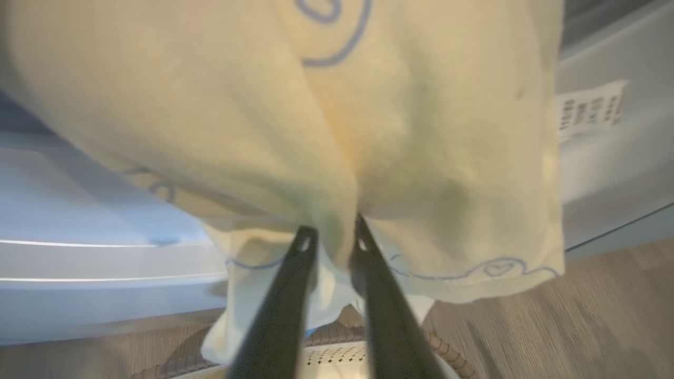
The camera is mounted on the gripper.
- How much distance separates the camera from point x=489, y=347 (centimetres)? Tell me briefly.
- From where the picture was taken, point x=489, y=347 is about 36.0 cm away.
